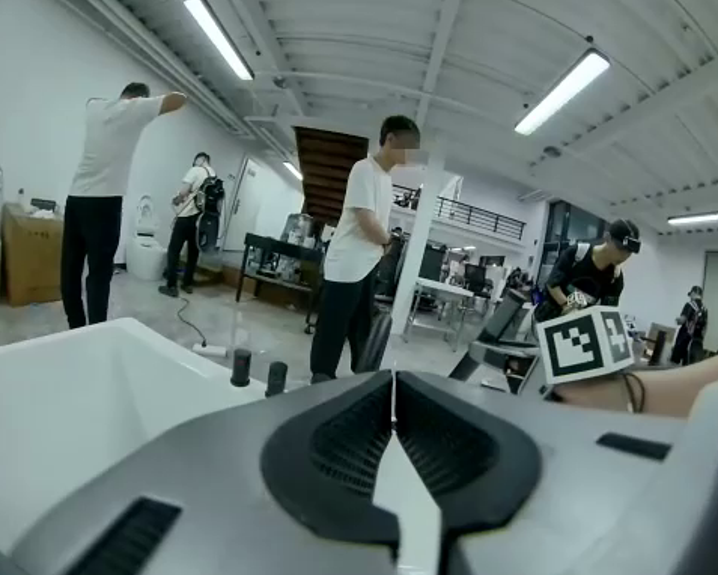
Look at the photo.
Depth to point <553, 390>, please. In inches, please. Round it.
7 inches.
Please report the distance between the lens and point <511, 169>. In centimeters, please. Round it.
269 centimeters.
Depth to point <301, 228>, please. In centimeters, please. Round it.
415 centimeters.
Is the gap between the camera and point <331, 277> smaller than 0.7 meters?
No.
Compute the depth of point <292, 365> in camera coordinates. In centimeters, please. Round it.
179 centimeters.
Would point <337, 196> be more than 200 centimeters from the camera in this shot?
Yes.
